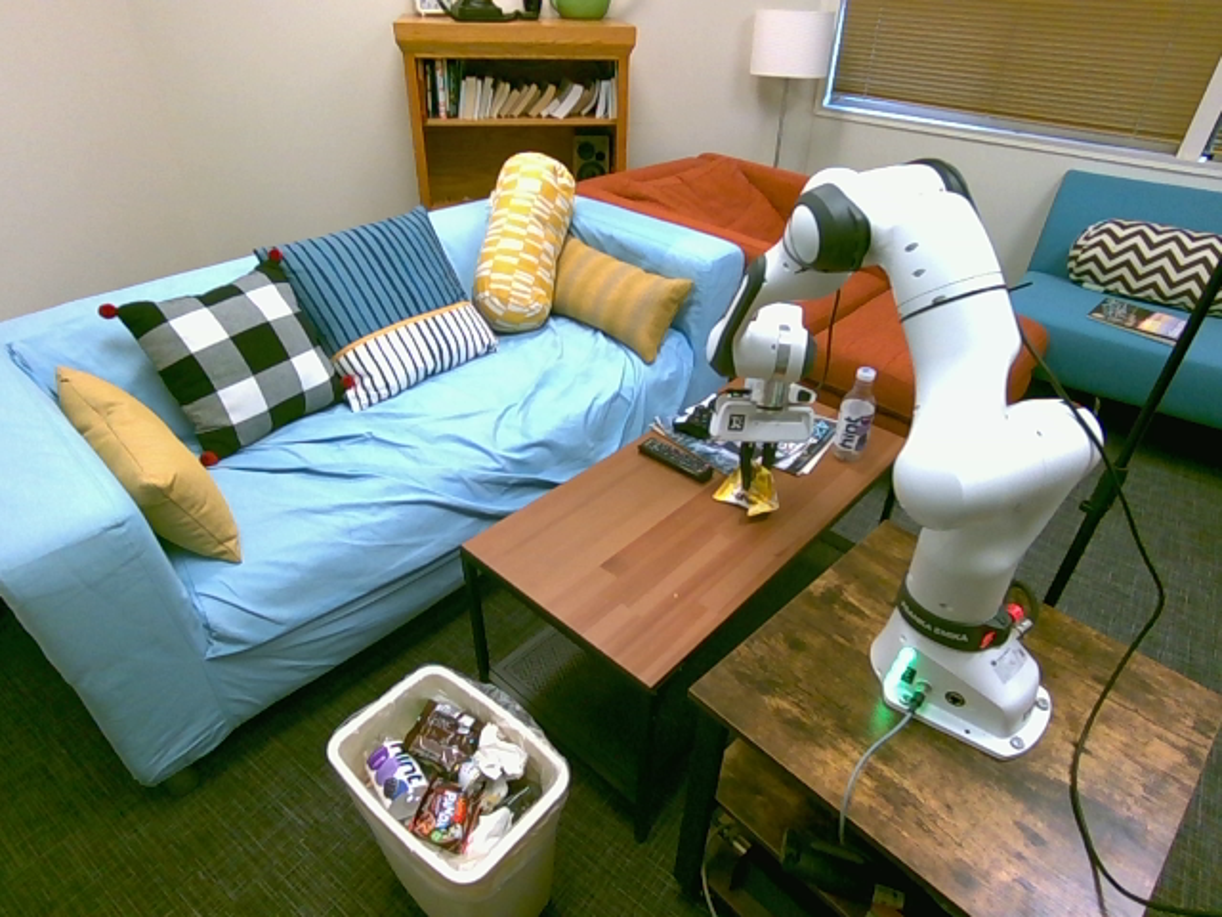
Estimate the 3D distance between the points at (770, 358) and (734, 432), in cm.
18.5
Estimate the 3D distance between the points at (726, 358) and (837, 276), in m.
0.245
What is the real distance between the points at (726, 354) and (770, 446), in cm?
25.8
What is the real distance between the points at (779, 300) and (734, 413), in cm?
29.3
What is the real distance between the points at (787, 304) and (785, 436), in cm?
24.7
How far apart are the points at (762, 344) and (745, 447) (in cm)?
23.6
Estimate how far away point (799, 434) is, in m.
1.419
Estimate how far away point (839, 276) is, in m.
1.048
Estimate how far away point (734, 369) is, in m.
1.255
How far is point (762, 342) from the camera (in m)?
1.239
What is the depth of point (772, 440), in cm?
141.7
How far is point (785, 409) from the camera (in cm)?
139.4
